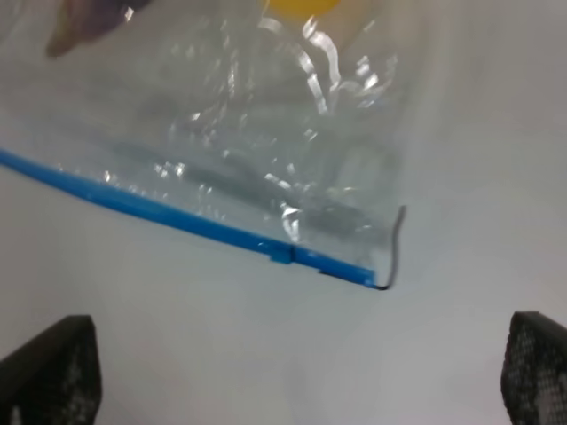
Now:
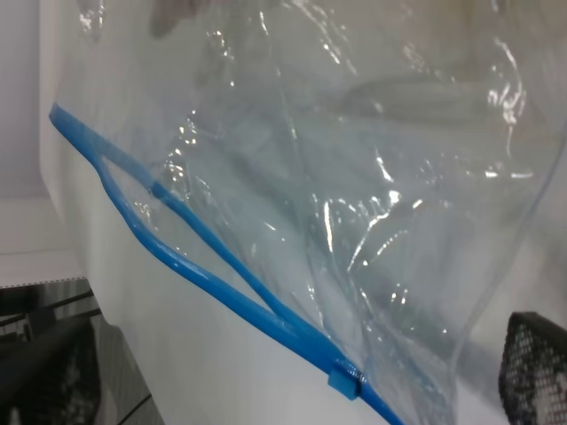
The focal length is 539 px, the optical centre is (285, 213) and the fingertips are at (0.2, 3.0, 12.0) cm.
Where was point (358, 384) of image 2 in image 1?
[292, 252]
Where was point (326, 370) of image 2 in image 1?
[267, 252]
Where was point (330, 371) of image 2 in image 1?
[270, 252]
